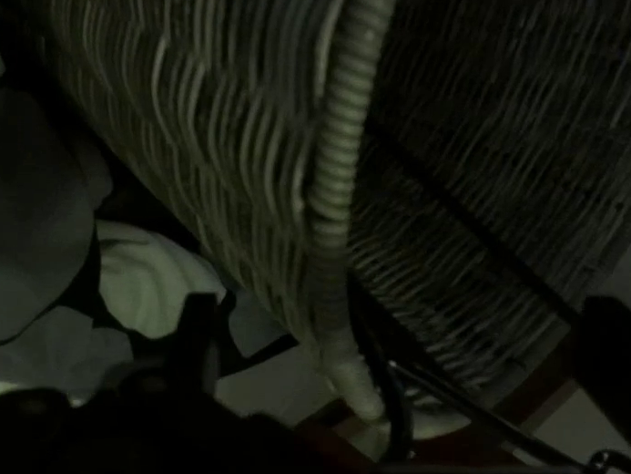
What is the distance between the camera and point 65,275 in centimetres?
31.4

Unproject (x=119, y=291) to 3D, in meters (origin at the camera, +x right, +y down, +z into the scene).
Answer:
(-0.106, 0.029, 0.355)

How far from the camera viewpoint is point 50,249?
30.1 cm

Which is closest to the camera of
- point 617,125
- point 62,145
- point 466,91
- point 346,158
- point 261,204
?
point 346,158

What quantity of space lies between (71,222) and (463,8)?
240 mm

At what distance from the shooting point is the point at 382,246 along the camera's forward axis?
14.30 inches

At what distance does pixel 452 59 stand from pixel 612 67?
82 millimetres

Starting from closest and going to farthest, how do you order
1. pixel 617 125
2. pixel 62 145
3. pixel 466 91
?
pixel 62 145 < pixel 617 125 < pixel 466 91

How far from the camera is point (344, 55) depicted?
0.422 feet

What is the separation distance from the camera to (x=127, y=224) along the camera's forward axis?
362mm

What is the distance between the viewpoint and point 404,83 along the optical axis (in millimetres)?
399

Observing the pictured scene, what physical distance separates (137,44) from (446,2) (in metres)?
0.234

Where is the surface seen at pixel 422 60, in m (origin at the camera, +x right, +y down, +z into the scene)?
(0.061, -0.102, 0.392)

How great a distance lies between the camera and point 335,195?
14.0 cm

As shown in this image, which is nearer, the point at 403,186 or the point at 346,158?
the point at 346,158

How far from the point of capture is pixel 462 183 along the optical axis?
36.7 centimetres

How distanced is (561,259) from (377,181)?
10.8cm

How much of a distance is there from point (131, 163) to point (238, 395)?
430mm

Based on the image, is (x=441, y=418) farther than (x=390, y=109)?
No

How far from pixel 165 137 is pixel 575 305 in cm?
22.0

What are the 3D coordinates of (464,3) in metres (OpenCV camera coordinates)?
(0.082, -0.129, 0.377)

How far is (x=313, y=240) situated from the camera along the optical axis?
5.81 inches

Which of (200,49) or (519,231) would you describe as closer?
(200,49)
